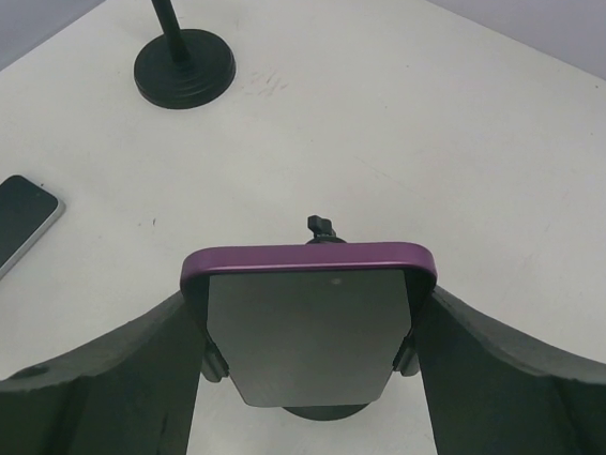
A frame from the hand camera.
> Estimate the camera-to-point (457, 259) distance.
approximately 0.366m
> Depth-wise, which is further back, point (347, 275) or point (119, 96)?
point (119, 96)
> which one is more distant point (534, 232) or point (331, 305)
point (534, 232)
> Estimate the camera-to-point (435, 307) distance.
approximately 0.118m
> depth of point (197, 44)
approximately 0.476m
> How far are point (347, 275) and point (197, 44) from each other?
approximately 0.447m
